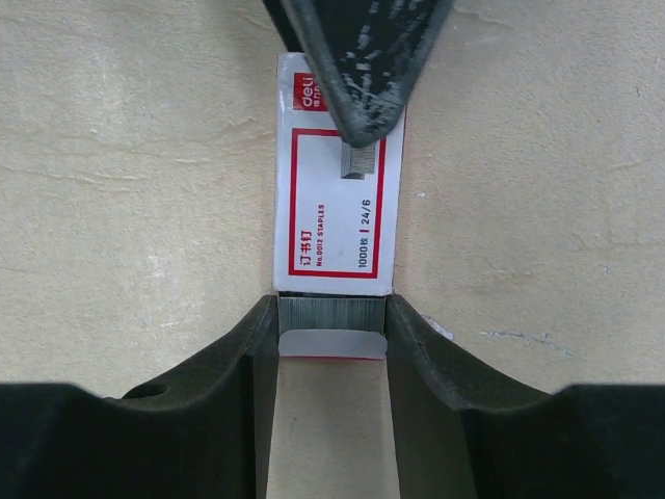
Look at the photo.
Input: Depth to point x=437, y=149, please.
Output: about 148 millimeters
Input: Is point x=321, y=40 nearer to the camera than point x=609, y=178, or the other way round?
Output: point x=321, y=40
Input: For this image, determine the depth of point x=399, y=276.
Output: about 154 millimeters
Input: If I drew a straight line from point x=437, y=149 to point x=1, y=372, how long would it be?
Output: about 166 millimeters
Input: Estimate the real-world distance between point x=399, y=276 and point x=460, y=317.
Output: about 27 millimeters
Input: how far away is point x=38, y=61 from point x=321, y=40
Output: about 101 millimeters
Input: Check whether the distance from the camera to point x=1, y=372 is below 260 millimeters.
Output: yes
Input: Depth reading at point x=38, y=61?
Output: about 138 millimeters
